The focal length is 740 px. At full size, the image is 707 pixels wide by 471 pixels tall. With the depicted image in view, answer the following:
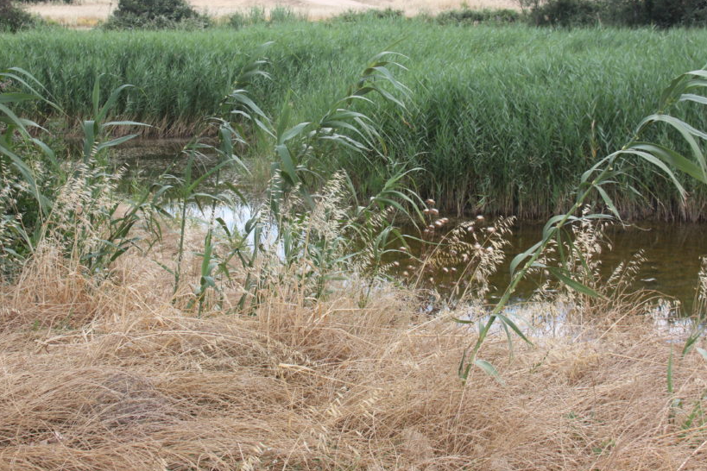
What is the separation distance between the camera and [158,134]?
471 inches

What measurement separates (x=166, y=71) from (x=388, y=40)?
5.93 metres

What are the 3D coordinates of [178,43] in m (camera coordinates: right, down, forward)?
(-3.34, -3.66, 14.05)

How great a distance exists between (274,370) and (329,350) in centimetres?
36

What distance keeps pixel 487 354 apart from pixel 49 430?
1.94m

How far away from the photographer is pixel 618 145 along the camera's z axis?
7.49 meters

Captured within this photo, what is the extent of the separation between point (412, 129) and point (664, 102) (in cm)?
562

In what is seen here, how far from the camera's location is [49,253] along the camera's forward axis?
3632 mm

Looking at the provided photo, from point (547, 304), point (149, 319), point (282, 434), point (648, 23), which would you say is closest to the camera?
point (282, 434)

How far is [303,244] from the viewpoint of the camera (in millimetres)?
3788

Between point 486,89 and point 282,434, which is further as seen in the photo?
point 486,89

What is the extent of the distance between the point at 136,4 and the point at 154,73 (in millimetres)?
13851

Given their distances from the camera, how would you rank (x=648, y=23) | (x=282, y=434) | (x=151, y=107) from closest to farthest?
(x=282, y=434) → (x=151, y=107) → (x=648, y=23)

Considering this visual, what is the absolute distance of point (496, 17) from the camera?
1048 inches

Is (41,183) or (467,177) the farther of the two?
(467,177)

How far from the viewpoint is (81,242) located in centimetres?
390

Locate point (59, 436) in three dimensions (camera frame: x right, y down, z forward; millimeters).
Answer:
(-938, 639, 2360)

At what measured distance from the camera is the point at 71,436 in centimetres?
246

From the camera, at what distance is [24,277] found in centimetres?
363

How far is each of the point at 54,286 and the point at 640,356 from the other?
2.91m

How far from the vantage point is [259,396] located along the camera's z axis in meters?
2.79

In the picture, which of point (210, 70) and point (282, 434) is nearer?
point (282, 434)

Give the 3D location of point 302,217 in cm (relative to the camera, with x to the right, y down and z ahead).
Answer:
(-33, -11, 479)
